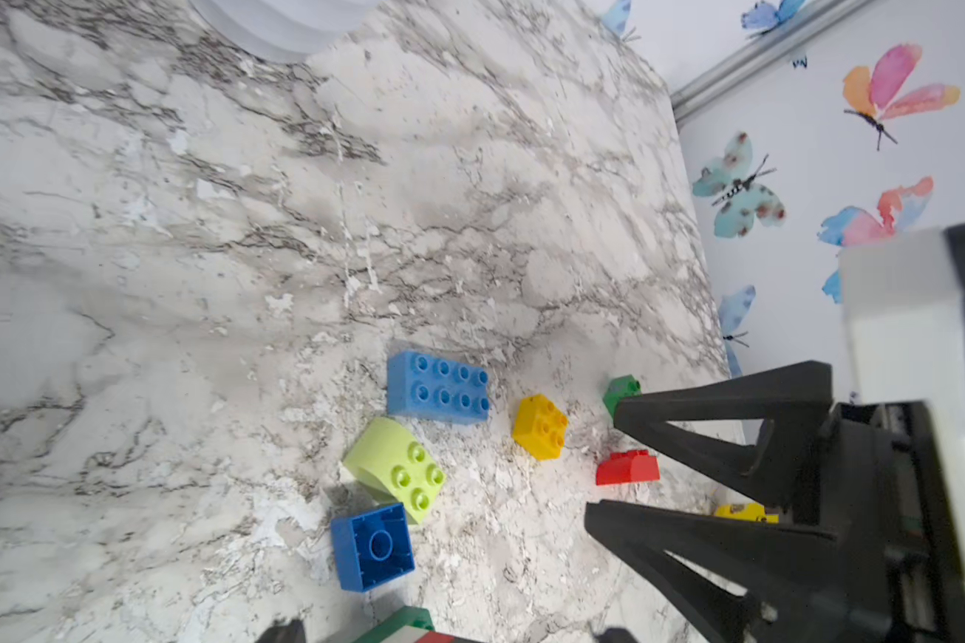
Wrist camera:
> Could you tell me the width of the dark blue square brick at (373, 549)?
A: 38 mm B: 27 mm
A
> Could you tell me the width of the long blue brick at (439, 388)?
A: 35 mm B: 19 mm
A
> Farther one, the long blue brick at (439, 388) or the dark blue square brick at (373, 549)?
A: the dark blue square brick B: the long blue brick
B
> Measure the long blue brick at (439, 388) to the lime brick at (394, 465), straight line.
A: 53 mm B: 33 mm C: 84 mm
A
